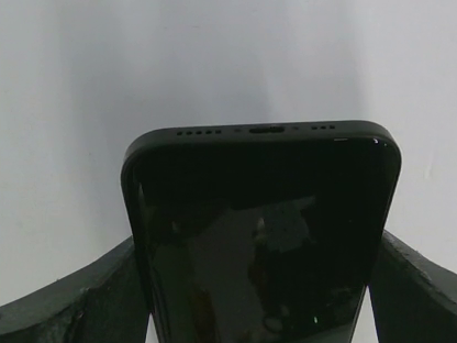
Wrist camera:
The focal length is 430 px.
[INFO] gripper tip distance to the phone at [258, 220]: 3.5 centimetres
